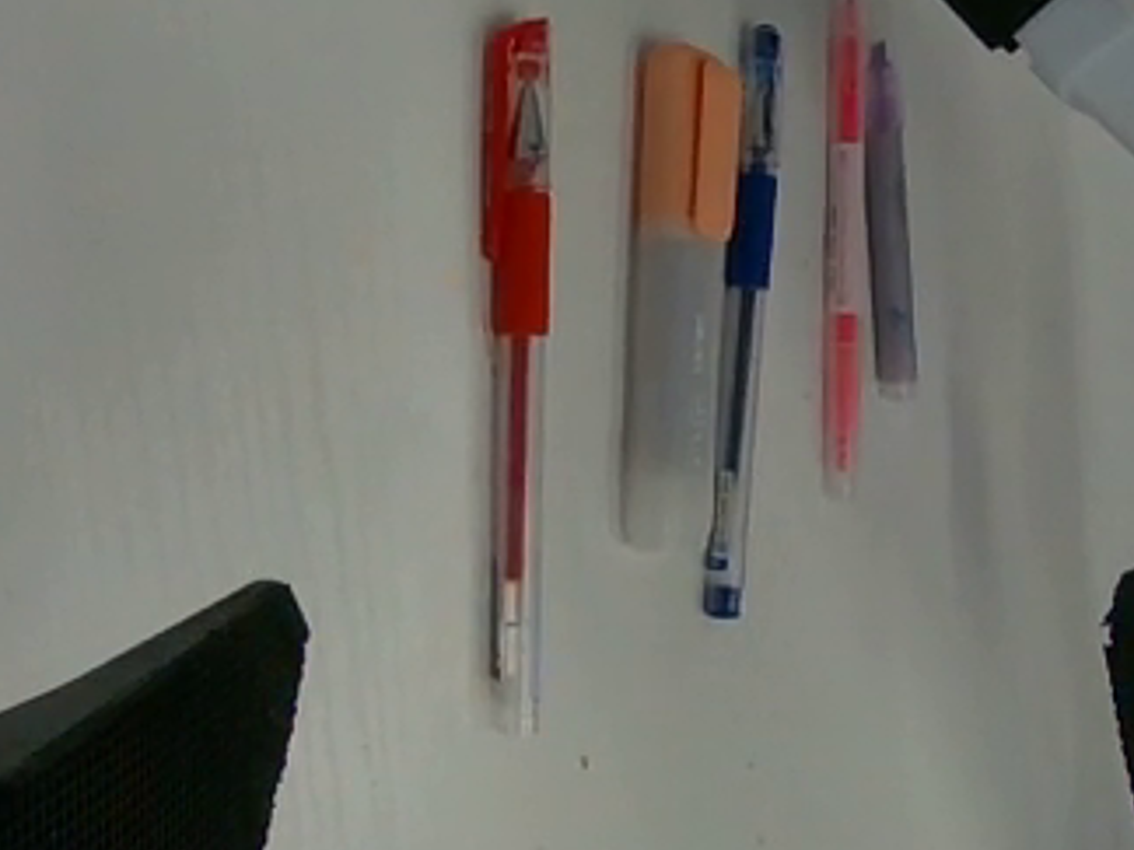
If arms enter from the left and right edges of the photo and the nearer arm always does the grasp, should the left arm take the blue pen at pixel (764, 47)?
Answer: No
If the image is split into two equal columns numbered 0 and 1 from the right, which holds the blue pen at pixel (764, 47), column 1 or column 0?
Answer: Column 0
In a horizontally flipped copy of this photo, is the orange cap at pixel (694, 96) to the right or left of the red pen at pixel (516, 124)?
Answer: Left
